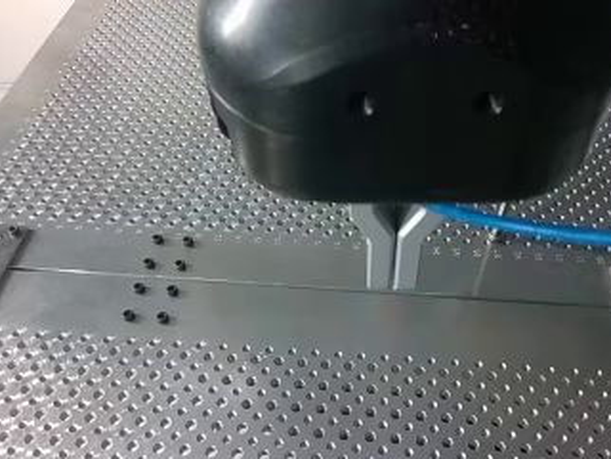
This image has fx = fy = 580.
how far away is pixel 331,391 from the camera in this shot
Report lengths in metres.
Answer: 0.472 m
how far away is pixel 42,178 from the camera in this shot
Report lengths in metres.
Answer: 0.655 m
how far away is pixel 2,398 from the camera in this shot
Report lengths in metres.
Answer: 0.482 m
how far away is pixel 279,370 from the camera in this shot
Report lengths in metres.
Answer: 0.487 m
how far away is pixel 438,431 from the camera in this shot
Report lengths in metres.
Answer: 0.444 m
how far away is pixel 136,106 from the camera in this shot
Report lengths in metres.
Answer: 0.741 m
